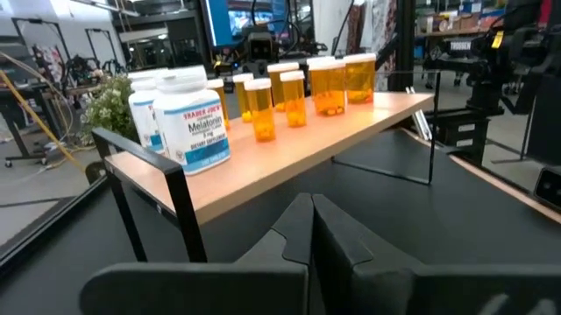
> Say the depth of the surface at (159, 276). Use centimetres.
3.5
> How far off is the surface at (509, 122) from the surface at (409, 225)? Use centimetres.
390.0
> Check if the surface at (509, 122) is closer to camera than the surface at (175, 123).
no
